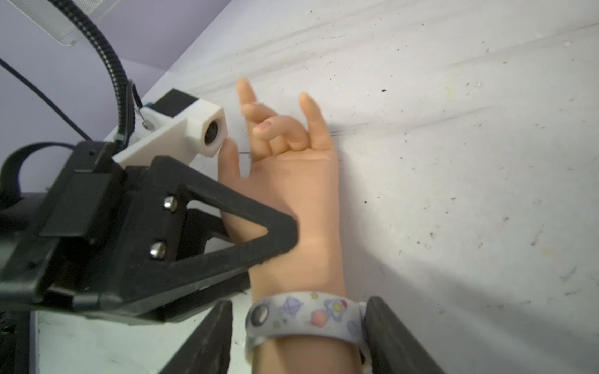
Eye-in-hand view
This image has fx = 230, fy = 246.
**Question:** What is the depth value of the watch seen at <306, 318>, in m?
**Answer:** The camera is 0.102 m from the watch seen at <306, 318>.

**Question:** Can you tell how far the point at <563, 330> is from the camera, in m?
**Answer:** Roughly 0.100 m from the viewpoint.

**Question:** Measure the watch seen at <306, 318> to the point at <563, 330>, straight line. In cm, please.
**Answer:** Straight line: 10.6 cm.

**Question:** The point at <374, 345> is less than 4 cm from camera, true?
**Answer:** no

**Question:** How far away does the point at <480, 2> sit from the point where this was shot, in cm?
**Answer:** Approximately 19.9 cm.

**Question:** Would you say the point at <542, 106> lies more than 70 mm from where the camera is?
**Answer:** yes

